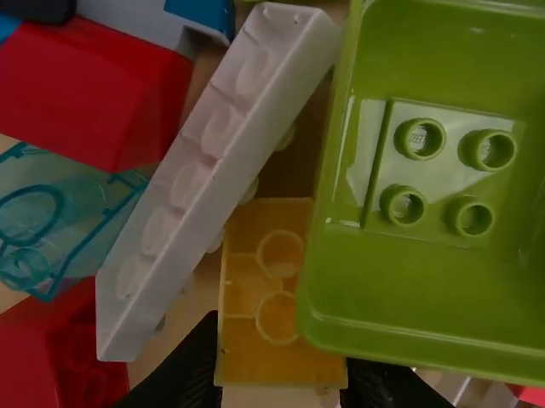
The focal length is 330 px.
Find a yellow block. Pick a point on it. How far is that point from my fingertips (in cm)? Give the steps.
Where the fingertips would meet: pixel (281, 327), depth ≈ 9.5 cm
Yellow block: pixel (265, 365), depth ≈ 8.0 cm
Ahead = object depth - fingertip depth = 8.0 - 9.5 = -1.5 cm
Right of the fingertips ≈ -0.4 cm
Down from the fingertips ≈ 0.4 cm
Straight-line distance = sqrt(ahead^2 + right^2 + down^2) = sqrt((-1.5)^2 + (-0.4)^2 + 0.4^2) = 1.6 cm
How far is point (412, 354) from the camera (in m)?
0.061
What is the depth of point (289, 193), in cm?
10.3
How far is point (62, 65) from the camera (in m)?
0.069
